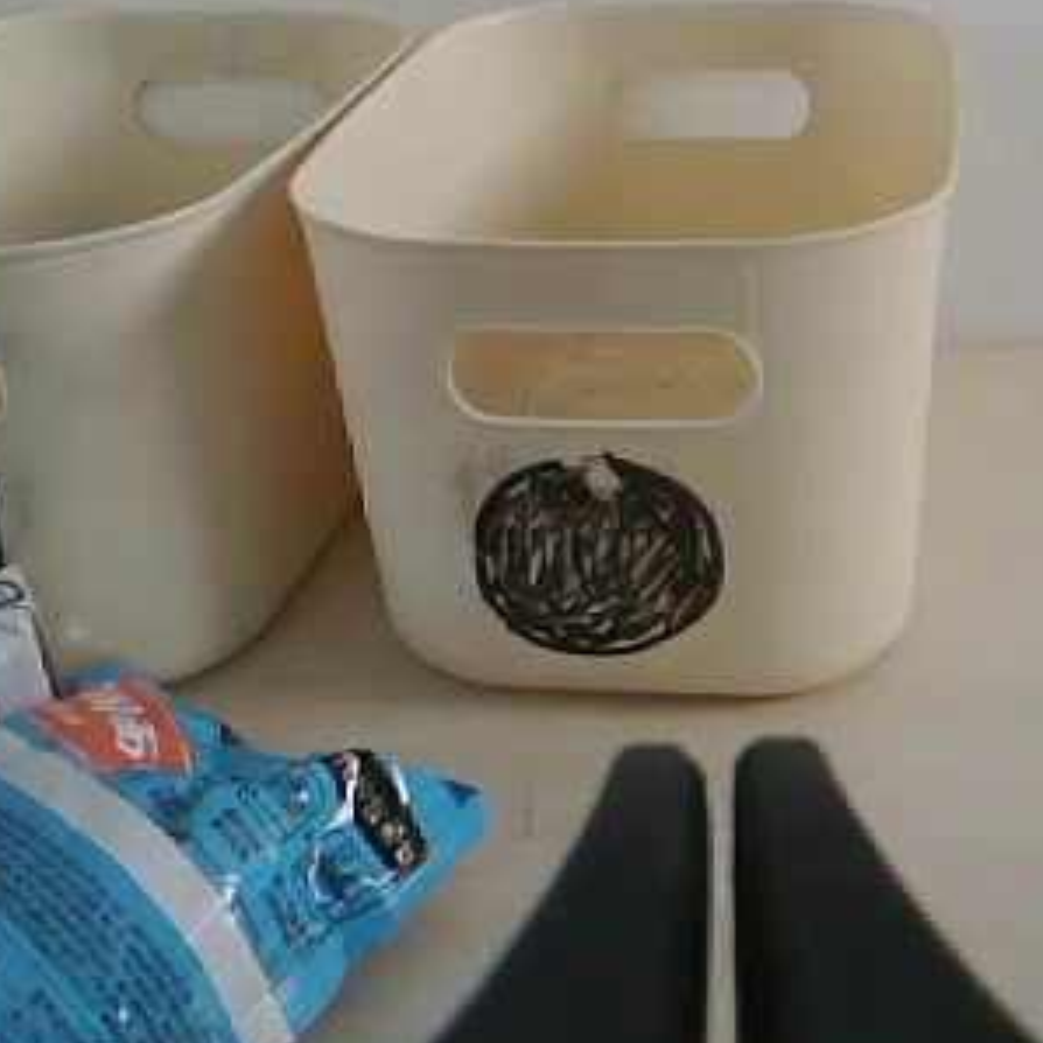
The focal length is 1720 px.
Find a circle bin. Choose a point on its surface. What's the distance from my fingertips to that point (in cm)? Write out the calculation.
Where the fingertips would meet: at (722, 857), depth ≈ 12.0 cm
Circle bin: at (621, 456), depth ≈ 44.5 cm
Ahead = object depth − fingertip depth = 44.5 − 12.0 = 32.5 cm
Right of the fingertips ≈ -2.8 cm
Down from the fingertips ≈ -1.7 cm
Total distance = √(ahead² + right² + down²) = √(32.5² + (-2.8)² + (-1.7)²) = 32.7 cm
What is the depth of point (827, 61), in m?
0.618
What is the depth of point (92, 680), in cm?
49.1
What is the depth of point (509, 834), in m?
0.443
